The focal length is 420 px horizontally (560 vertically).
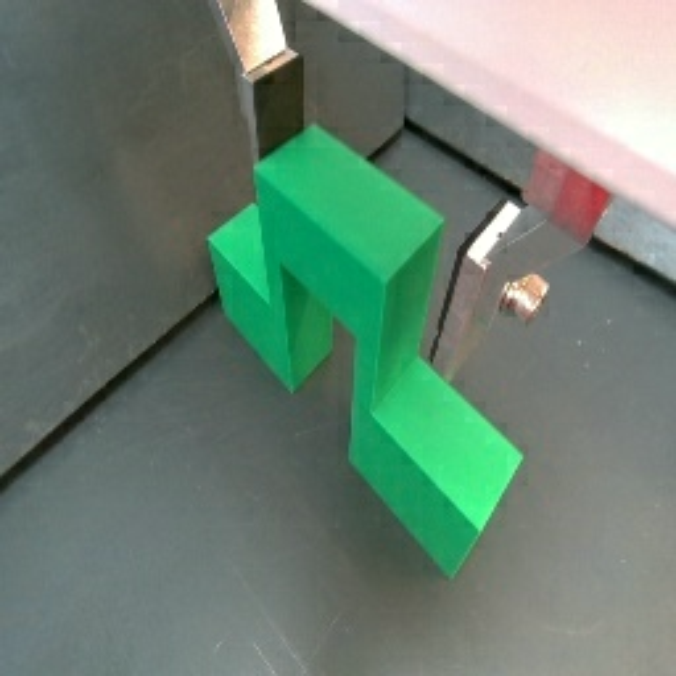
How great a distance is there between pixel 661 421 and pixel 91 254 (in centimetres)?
29.9

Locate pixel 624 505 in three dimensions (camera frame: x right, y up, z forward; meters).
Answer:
(0.137, -0.058, 0.191)

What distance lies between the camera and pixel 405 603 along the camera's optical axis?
0.17 metres

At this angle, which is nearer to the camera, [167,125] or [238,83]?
[238,83]

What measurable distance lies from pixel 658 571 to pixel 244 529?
0.594 ft

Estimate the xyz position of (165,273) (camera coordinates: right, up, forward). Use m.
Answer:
(-0.090, 0.028, 0.226)

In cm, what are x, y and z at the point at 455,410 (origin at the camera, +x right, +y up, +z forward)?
(4.9, -2.1, 16.3)

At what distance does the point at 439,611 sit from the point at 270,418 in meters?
0.10

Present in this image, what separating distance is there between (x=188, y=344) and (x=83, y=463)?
6.8 cm

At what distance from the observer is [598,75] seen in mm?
59

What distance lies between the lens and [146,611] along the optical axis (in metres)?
0.17

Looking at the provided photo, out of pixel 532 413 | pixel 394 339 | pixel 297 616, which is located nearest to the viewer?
pixel 394 339

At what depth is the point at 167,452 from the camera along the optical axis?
0.20m

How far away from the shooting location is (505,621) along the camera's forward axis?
16.8cm

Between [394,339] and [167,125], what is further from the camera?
[167,125]

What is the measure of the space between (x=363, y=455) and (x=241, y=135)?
16.2 cm

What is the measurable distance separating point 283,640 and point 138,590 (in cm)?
6.4

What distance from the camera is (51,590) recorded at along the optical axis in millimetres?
173

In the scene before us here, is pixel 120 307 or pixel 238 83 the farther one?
pixel 120 307

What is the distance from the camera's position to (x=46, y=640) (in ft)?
0.54

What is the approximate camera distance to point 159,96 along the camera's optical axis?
22.4cm

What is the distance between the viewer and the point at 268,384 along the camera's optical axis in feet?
0.73

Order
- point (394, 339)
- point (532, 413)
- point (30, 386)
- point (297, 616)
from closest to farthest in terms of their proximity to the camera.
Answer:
point (394, 339) → point (297, 616) → point (30, 386) → point (532, 413)
